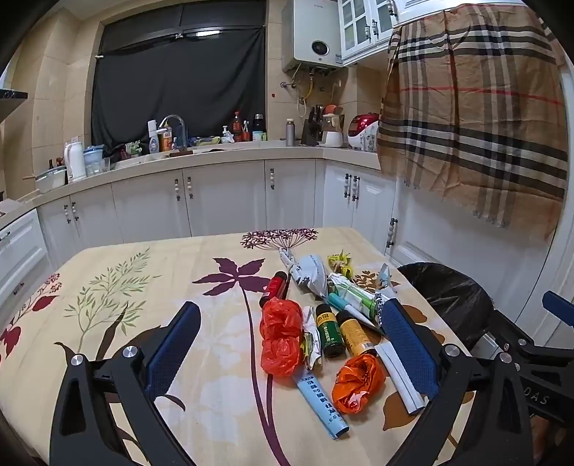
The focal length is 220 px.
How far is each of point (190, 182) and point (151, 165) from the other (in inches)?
9.43

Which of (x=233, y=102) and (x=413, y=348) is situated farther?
(x=233, y=102)

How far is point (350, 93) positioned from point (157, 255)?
158.4 centimetres

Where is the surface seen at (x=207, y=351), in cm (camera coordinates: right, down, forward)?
(-8.9, 13.1, 21.3)

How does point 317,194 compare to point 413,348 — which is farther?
point 317,194

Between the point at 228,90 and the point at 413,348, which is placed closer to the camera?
the point at 413,348

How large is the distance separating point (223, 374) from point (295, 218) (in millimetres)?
1175

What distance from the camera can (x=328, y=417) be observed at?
0.132 meters

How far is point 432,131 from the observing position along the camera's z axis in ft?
1.558

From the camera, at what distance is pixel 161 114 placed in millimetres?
1348

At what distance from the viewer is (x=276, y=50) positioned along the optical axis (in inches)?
52.67

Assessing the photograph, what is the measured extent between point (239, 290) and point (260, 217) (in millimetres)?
965

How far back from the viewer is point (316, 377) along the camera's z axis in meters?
0.184

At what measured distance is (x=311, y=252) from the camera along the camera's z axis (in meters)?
0.422

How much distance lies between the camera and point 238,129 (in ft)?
5.137

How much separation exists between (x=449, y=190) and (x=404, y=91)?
349 mm

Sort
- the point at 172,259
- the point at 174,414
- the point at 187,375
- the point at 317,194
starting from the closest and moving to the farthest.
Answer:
the point at 174,414, the point at 187,375, the point at 172,259, the point at 317,194

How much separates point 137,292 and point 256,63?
5.973ft

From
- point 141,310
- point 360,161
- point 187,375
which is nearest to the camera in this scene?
point 187,375

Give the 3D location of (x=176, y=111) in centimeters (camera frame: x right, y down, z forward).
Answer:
(-84.5, -93.6, 138.1)

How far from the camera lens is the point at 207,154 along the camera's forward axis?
40.16 inches

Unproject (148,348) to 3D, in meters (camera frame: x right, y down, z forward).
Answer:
(-0.053, 0.044, 0.065)

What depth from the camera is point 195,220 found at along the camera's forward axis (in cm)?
114.8
